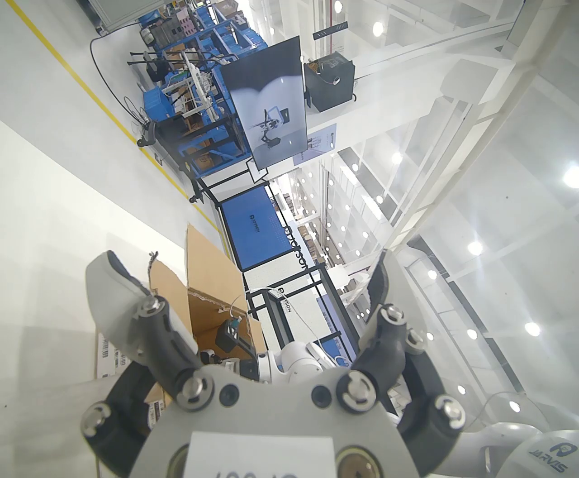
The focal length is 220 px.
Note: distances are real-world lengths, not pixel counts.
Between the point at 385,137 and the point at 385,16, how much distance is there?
3.924 metres

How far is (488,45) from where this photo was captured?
3455 millimetres

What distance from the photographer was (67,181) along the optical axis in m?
0.372

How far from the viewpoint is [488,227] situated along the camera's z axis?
21.329 ft

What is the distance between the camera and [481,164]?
19.132ft

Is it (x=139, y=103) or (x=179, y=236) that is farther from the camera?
(x=139, y=103)

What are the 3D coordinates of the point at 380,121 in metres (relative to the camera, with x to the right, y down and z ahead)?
(1.951, -2.290, 3.989)

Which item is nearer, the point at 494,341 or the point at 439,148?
the point at 439,148

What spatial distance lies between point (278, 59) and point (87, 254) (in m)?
2.526

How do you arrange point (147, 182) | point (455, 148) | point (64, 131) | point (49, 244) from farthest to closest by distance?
1. point (455, 148)
2. point (147, 182)
3. point (64, 131)
4. point (49, 244)

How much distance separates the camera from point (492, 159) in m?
5.569

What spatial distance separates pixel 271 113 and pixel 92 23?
2215mm

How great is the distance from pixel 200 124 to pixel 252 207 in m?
1.601

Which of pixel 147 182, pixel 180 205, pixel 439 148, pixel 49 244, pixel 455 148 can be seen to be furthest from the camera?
pixel 439 148

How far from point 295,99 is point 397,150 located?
5.747 m

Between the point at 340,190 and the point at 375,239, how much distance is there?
91.26 inches

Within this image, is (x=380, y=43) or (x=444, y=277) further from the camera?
(x=444, y=277)

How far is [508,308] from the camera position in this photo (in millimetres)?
6628

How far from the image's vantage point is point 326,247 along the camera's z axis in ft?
27.403

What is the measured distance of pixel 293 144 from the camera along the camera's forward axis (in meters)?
3.044

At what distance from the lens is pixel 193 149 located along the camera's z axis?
298.4 centimetres

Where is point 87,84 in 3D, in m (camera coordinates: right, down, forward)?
(-1.576, -1.316, 1.652)

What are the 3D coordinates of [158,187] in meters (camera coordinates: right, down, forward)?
(-1.232, -0.581, 2.225)
